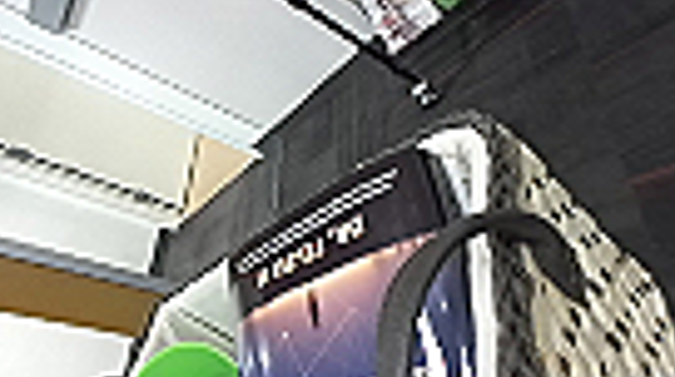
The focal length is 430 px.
Query: What's the distance from my viewpoint to the spot at 121,255?
Result: Roughly 302 centimeters.
Query: The spot at 563,37 vs the spot at 255,42: is the first one farther from the camera? Return a boolean.
Result: False
Query: Range to the spot at 166,81?
Result: Maybe 200 centimeters.
